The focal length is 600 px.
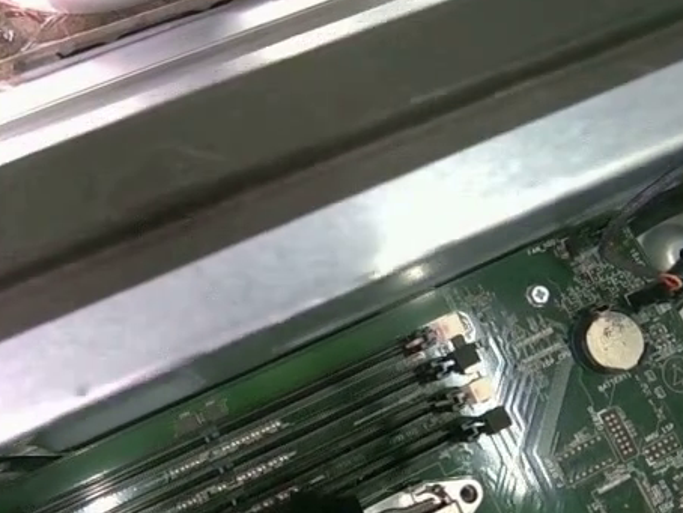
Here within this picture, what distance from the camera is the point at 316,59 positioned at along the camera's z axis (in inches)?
1.84

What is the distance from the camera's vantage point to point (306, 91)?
46 mm

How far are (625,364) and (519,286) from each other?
4.2 centimetres

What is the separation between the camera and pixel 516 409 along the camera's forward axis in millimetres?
198

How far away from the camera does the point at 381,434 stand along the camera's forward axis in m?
0.19

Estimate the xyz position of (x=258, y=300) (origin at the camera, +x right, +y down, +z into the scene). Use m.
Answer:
(-0.006, 0.003, 0.043)

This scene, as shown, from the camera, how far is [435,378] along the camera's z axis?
18.8 cm

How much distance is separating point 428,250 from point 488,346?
16.5 centimetres

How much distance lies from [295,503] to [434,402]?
0.05m

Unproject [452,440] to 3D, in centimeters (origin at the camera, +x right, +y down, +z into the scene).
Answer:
(3.5, 5.8, 18.9)

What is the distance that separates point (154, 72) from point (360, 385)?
5.78 inches

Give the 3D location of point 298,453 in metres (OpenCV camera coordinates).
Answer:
(-0.013, 0.062, 0.182)

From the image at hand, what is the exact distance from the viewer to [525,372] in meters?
0.20

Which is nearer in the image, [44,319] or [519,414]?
[44,319]

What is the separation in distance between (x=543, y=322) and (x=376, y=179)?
0.18 m

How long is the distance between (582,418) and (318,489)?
0.09 metres

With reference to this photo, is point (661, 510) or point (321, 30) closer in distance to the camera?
point (661, 510)

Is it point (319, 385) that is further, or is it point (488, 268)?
point (488, 268)

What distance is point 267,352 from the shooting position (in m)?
0.18

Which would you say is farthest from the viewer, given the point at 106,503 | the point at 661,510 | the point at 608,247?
the point at 608,247

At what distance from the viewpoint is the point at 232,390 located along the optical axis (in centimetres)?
18.5

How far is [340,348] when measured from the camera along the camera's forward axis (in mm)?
193

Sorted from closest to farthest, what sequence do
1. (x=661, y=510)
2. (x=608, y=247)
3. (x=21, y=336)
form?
(x=21, y=336), (x=661, y=510), (x=608, y=247)
